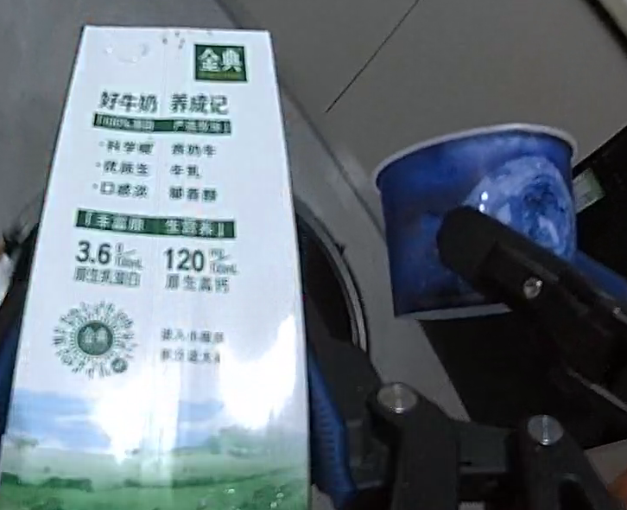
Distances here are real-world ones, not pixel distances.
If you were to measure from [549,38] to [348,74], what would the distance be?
0.516m

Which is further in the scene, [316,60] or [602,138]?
[316,60]

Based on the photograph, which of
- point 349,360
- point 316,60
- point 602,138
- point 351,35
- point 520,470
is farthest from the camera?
point 316,60

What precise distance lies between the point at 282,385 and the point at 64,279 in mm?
46

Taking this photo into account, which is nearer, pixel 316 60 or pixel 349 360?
pixel 349 360

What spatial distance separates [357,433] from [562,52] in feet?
3.084

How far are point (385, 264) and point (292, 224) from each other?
48.93 inches

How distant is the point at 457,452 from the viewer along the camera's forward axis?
3.03 inches

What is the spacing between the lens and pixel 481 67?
95.5 cm

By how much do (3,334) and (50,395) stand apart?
0.015 metres

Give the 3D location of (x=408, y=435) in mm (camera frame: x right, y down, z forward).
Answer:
(16, 28, 80)

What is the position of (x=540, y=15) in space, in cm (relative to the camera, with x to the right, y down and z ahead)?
(43.5, -38.8, 81.7)

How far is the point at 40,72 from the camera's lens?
1034 mm

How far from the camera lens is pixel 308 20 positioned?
1.193m

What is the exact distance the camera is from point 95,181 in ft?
0.338

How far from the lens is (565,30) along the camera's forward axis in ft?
2.619

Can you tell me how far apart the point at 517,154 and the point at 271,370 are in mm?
109

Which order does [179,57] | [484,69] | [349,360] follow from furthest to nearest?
[484,69] → [179,57] → [349,360]

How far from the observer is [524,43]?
2.841ft

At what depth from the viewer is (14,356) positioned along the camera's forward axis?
0.085m

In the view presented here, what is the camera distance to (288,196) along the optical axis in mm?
117

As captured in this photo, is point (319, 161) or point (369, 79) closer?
point (369, 79)

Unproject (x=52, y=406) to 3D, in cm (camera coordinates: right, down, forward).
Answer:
(-4.3, 2.8, 8.1)
